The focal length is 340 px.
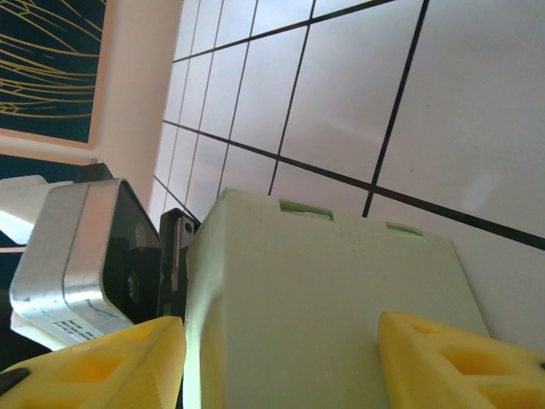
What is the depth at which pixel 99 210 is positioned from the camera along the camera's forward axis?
0.10m

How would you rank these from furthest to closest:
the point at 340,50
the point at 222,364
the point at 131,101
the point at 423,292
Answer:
1. the point at 131,101
2. the point at 340,50
3. the point at 423,292
4. the point at 222,364

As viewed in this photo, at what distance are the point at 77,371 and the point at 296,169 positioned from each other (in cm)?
19.0

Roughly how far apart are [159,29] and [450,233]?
0.64m

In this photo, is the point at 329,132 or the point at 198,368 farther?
the point at 329,132

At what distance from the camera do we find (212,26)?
16.55 inches

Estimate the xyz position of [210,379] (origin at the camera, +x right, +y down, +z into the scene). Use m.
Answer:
(-0.014, 0.039, 0.076)

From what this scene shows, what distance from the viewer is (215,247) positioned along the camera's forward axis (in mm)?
92

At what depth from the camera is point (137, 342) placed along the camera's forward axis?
75 mm

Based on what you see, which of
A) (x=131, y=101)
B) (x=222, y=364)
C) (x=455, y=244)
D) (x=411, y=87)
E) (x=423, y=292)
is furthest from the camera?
(x=131, y=101)

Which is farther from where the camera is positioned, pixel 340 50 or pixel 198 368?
pixel 340 50

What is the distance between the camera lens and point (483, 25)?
0.14 m

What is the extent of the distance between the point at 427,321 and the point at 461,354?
0.039ft

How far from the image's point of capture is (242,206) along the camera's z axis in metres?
0.10

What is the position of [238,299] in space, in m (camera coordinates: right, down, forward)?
(-0.008, 0.021, 0.079)

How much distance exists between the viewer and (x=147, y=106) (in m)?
0.64

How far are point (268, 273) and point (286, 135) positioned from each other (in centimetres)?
18.3

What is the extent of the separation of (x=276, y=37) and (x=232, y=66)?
8.6 cm

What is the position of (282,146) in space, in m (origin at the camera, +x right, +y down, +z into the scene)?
(0.008, -0.047, 0.258)

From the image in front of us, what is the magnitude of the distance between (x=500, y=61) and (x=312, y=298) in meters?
0.12

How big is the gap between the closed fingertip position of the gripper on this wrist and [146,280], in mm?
56

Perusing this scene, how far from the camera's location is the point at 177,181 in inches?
19.19

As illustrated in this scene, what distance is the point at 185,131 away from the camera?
0.48m

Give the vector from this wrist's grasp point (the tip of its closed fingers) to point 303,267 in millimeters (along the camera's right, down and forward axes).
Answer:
(7, -18, 0)

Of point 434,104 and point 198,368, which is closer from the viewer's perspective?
point 198,368

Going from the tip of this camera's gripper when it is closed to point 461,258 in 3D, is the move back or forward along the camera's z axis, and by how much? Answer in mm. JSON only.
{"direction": "forward", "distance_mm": 43}

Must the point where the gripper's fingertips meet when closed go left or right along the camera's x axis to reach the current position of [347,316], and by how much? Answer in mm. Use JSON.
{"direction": "right", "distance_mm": 19}
